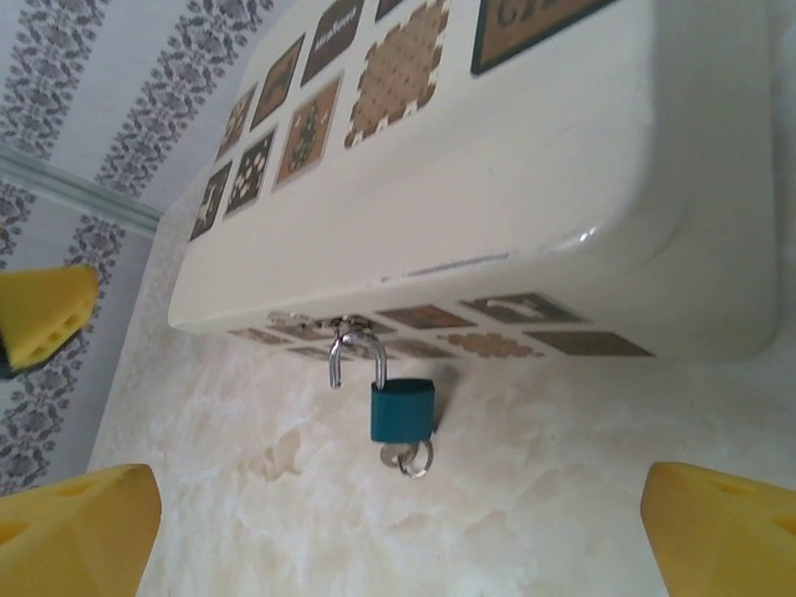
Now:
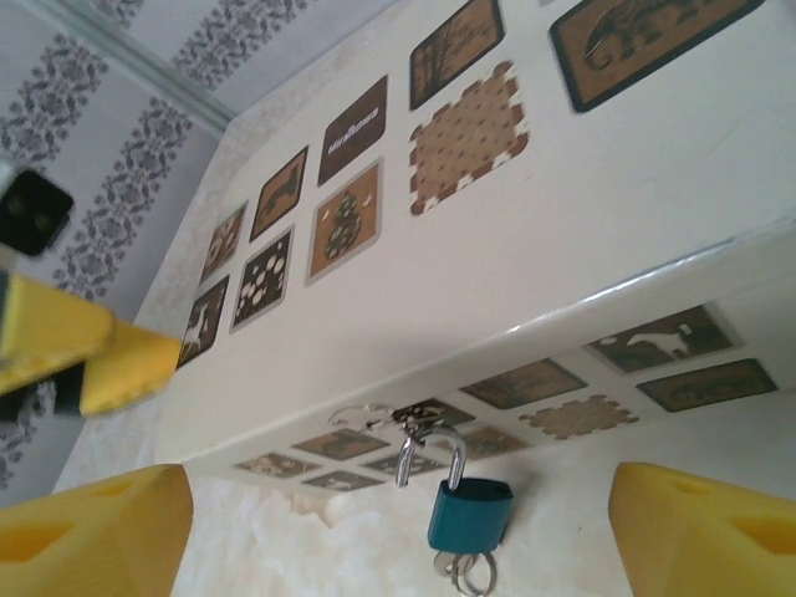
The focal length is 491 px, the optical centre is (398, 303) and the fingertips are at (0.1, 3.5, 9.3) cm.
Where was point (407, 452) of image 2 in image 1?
[335, 355]
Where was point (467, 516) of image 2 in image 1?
[398, 409]
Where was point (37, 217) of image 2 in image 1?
out of view
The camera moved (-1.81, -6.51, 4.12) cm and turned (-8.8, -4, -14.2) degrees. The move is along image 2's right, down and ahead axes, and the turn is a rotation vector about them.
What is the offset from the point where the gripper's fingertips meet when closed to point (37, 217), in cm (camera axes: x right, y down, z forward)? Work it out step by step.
Same point in image 1: out of view, so can't triangulate
Depth: about 25.8 cm
Right of the camera: about -19.2 cm
Down from the camera: about -4.6 cm
From the fingertips = (right, down, depth) - fingertips = (-19.2, -4.6, 25.8) - (0.1, 3.5, 9.3) = (-19.3, -8.1, 16.5) cm
Between the fingers? no
